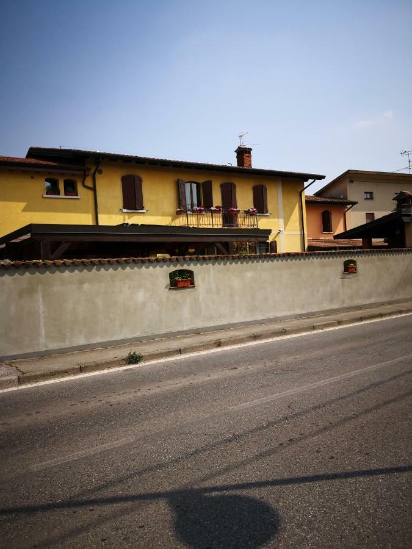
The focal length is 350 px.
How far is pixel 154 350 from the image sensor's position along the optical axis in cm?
815

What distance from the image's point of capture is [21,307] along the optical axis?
309 inches

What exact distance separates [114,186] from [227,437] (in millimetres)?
14622

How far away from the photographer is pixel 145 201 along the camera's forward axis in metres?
17.0

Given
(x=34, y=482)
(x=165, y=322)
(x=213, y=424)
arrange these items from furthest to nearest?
(x=165, y=322), (x=213, y=424), (x=34, y=482)

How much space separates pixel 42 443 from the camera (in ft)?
12.7

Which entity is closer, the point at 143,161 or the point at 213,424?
the point at 213,424

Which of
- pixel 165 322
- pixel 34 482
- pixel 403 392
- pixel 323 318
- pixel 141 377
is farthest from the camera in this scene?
pixel 323 318

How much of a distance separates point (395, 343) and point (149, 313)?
611cm

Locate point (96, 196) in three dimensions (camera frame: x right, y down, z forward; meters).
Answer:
(-5.04, -3.57, 15.86)

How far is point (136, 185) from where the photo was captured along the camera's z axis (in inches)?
656

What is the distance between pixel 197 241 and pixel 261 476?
1050 centimetres

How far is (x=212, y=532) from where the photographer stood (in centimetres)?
240

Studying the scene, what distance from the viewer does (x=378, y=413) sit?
4.21m

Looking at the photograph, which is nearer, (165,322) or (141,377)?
(141,377)

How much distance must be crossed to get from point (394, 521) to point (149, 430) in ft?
8.37

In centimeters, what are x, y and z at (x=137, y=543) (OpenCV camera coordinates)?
(-46, 181, 233)

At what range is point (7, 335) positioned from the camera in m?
7.68

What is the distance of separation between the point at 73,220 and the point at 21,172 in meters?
2.73

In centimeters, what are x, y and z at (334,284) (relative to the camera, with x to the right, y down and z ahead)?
(499, 39, 1341)

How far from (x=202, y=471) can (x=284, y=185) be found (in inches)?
781

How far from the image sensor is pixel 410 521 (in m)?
2.44

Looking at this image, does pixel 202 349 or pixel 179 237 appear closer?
pixel 202 349
